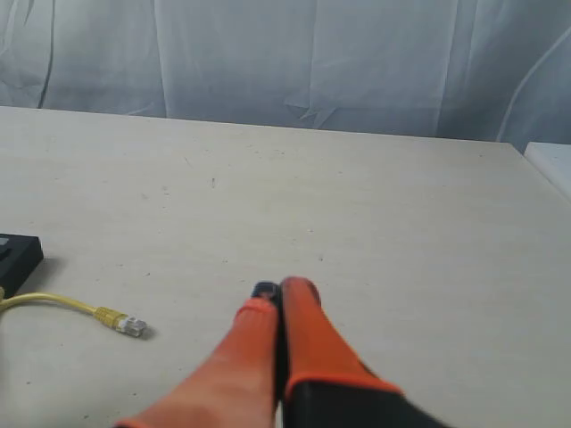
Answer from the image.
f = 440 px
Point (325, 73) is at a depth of 0.696 meters.
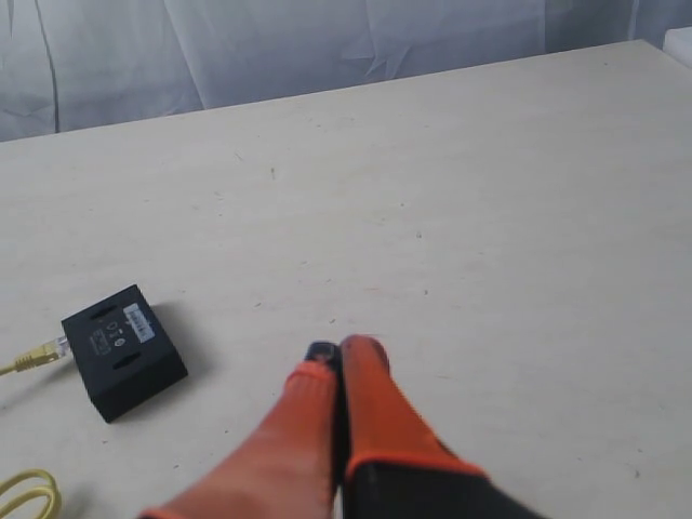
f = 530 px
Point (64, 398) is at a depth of 0.329 meters.
